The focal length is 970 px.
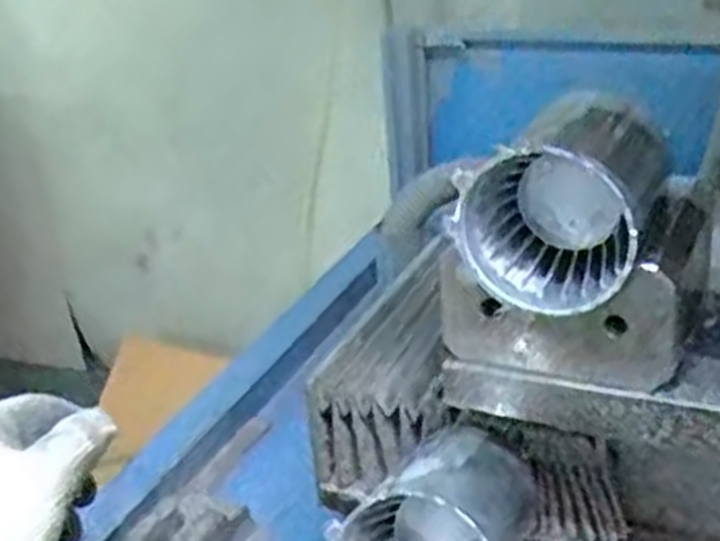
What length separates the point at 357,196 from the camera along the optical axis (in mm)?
1598

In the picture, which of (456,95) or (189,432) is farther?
(456,95)

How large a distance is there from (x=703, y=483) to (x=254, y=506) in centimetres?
43.3

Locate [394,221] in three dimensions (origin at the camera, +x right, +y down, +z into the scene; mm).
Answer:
(40, -56, 1124)

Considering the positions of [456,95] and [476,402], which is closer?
[476,402]

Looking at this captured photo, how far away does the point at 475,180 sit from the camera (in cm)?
49.2

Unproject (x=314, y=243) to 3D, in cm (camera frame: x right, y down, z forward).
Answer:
(-7.5, -4.5, 161.8)

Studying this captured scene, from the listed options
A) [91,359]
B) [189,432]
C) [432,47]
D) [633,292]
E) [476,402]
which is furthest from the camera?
[91,359]

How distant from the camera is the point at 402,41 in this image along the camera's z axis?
121.9cm

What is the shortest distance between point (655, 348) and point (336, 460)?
261 millimetres

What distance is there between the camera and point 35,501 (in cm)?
51.3

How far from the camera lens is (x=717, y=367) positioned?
52.9 centimetres

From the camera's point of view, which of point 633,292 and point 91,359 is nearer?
point 633,292

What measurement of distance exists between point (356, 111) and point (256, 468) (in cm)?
74.5

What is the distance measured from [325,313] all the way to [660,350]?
2.067 feet

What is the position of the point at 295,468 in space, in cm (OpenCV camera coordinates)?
(-5.8, 17.8, 88.0)

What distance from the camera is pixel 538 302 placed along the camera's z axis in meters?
0.526

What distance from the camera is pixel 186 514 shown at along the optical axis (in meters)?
0.793

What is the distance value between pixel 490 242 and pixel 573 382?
90 millimetres

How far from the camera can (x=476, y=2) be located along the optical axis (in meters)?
1.555

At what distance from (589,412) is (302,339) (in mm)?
535

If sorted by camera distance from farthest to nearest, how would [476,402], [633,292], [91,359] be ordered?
[91,359]
[476,402]
[633,292]

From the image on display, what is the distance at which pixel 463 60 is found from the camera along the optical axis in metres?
1.242
